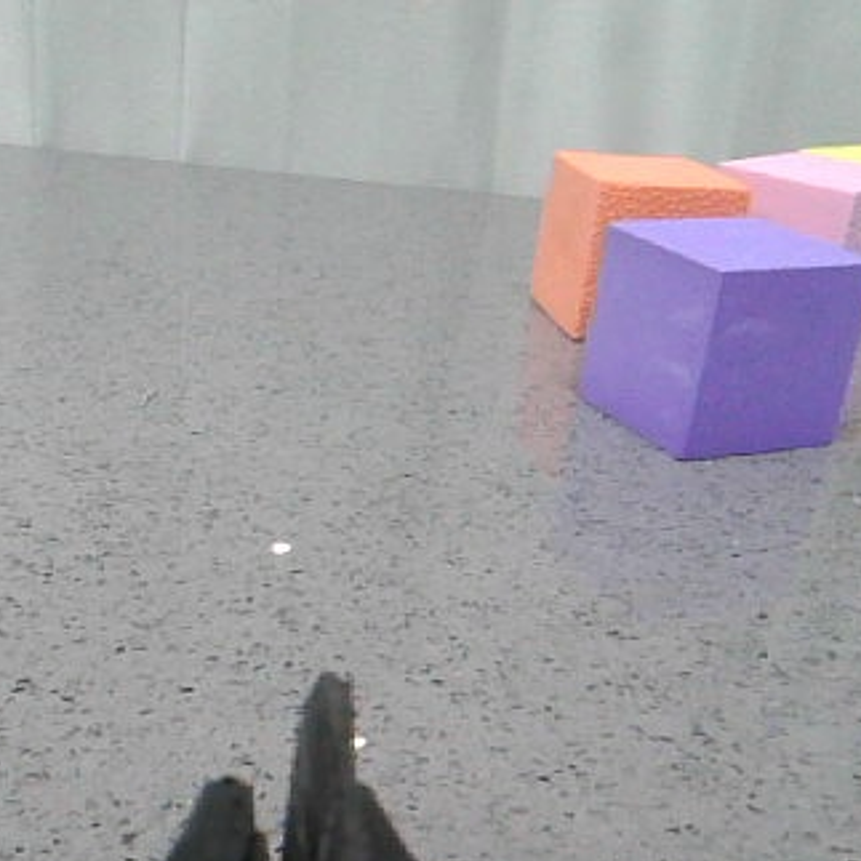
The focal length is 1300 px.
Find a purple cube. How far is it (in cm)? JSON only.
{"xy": [729, 318], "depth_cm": 38.5}
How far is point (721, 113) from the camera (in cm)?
72.3
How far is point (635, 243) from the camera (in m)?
0.41
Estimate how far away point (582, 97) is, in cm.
73.2
